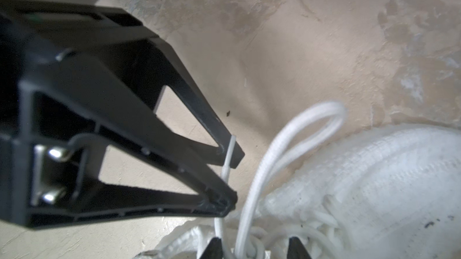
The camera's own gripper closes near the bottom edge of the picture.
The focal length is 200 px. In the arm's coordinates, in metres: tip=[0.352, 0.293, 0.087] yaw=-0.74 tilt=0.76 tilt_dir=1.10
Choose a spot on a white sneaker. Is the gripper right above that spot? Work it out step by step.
White sneaker: pixel (384, 199)
Spot straight below the gripper: (256, 247)
Offset right in the image ≈ 0.076 m
Offset up in the image ≈ 0.022 m
Image right, in the arm's axes = (cos(yaw), sin(yaw)) = (cos(-0.74), sin(-0.74)) = (0.738, -0.674)
Image up, in the arm's axes = (-sin(yaw), cos(yaw)) = (0.674, 0.738)
Move = offset right × image right + offset up × image up = 0.076 × (0.738, -0.674) + 0.022 × (0.674, 0.738) = (0.071, -0.035) m
Goal = tip + move = (0.352, 0.293) + (0.071, -0.035) = (0.423, 0.258) m
Distance to move = √(0.071² + (-0.035)²) = 0.079 m
Lined up (within 0.02 m)? 0.079 ≥ 0.02, so no
